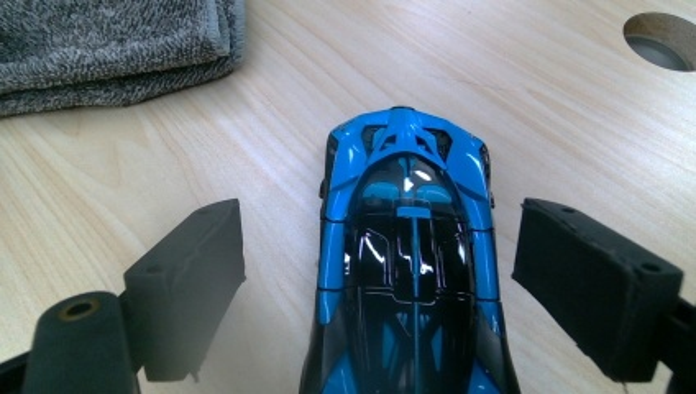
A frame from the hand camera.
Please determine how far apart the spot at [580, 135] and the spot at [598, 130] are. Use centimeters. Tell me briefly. Roughly 1.0 centimetres.
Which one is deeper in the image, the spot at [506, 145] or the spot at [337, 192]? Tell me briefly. That's the spot at [506, 145].
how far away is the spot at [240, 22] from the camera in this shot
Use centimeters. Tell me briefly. Depth: 18.7 centimetres.
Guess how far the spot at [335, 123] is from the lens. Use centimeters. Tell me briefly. I'd say 18.0 centimetres.
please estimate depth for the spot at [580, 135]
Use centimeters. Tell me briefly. I'd say 17.6 centimetres.
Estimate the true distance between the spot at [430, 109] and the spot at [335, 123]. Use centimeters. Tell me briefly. I get 5.0 centimetres.
